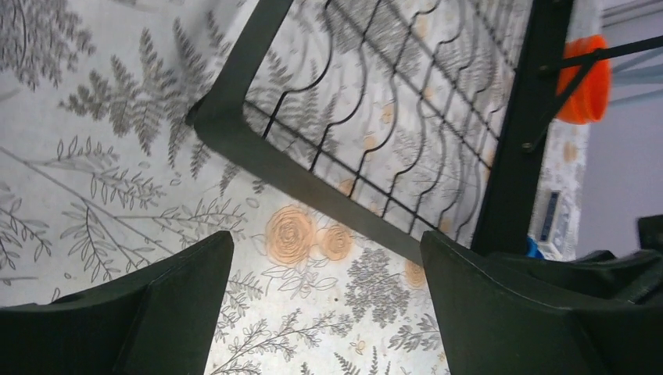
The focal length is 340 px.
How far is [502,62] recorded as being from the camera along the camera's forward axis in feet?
1.35

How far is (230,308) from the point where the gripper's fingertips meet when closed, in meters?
0.09

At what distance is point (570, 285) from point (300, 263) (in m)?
0.22

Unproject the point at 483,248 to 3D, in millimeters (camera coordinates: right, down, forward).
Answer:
(167, 63, 371)

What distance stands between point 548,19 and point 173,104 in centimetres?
44.9

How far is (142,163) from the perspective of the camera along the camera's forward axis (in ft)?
0.55

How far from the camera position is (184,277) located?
99 mm

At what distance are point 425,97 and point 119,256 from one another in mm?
271

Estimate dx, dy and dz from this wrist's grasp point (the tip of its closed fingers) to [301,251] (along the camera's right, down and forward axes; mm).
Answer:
(-19, 23, 80)

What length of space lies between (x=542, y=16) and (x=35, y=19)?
49.5cm

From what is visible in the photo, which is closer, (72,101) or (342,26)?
(72,101)

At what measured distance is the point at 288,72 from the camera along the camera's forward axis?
21.9 centimetres

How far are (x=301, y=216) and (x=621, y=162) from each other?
71.3cm

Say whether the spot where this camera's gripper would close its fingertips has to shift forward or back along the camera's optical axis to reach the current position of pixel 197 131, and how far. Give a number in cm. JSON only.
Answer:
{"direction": "forward", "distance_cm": 3.1}

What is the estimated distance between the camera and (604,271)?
25.5cm

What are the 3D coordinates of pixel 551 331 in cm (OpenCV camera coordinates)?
(4.1, 2.6, 6.2)

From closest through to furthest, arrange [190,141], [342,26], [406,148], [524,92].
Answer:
[190,141], [342,26], [406,148], [524,92]

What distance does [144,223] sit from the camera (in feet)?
0.55

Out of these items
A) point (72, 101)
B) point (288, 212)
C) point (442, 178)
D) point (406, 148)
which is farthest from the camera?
point (442, 178)

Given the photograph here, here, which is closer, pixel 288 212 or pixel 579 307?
pixel 579 307

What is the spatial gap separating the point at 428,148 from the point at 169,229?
235 mm

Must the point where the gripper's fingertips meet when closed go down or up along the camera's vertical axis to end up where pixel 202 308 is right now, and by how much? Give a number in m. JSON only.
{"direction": "down", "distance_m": 0.021}

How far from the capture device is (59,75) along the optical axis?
0.14m

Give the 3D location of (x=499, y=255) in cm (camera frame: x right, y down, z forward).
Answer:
(14.8, 5.7, 29.6)

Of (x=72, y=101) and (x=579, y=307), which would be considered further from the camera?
(x=72, y=101)

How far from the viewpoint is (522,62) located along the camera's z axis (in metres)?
0.42

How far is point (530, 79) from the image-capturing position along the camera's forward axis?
15.86 inches
